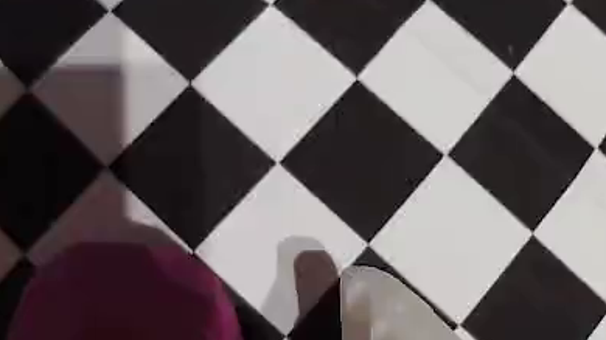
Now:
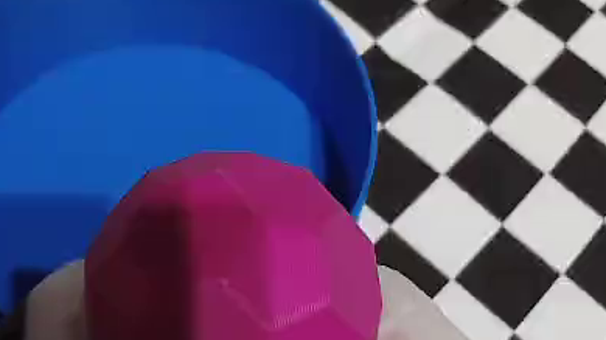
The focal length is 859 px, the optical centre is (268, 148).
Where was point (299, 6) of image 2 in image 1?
out of view
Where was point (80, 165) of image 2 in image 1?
out of view
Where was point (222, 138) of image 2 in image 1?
out of view
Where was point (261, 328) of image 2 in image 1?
out of view
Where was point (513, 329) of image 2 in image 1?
out of view
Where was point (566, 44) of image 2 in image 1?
out of view
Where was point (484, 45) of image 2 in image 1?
out of view
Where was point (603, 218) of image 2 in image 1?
out of view
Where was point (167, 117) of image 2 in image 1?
out of view
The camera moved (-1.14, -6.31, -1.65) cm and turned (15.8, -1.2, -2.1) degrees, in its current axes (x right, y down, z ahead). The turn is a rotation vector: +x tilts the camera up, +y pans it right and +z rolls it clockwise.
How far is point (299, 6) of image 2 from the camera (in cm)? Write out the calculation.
In image 1: out of view, so can't triangulate
Depth ≈ 19.1 cm
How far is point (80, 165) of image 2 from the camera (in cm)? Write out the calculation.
In image 1: out of view, so can't triangulate
Depth ≈ 20.8 cm
